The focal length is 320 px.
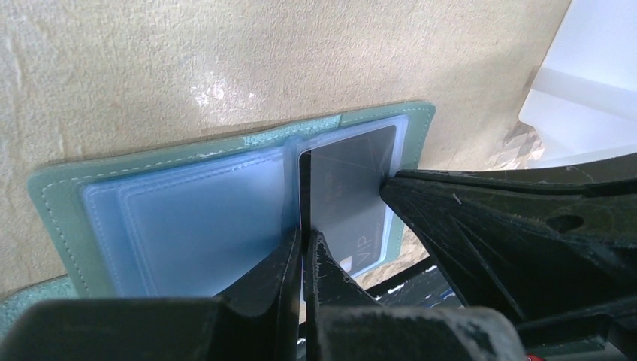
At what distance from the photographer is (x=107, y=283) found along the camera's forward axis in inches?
4.23

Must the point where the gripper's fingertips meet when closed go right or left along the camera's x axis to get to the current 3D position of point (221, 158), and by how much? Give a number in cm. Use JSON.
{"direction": "left", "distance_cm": 2.8}

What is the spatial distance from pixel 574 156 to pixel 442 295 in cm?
18.9

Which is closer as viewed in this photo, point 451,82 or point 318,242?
point 318,242

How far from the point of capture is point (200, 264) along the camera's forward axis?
0.412ft

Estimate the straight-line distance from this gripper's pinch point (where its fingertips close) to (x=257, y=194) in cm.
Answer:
3.4

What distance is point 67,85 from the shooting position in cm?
7.9

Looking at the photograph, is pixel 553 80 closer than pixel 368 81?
No

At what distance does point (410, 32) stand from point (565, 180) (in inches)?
3.23

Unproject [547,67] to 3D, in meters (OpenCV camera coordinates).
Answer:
(0.146, -0.076, 0.208)

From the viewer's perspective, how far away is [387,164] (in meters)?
0.16

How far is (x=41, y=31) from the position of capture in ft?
0.24

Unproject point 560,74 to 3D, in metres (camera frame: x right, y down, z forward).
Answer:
(0.147, -0.067, 0.197)

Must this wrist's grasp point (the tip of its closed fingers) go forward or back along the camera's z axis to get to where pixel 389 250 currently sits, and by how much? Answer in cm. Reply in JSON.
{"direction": "forward", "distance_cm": 6.3}

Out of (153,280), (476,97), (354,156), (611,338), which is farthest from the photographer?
(476,97)

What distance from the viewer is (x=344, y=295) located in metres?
0.08

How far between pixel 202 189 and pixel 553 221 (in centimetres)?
11.6

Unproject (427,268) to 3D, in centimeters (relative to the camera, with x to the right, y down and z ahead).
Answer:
(9.1, 7.4, 28.0)

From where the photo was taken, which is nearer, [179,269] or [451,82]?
[179,269]

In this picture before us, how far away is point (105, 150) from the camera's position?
91mm

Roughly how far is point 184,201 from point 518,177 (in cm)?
12.6

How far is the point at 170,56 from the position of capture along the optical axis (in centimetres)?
8.9

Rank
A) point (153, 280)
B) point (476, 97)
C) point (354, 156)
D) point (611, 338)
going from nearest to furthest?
point (611, 338) → point (153, 280) → point (354, 156) → point (476, 97)

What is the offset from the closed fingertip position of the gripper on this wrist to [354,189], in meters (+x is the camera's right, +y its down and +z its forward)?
(0.023, -0.021, 0.010)

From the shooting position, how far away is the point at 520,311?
12.4 cm

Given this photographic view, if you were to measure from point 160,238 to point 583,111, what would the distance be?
23.5 centimetres
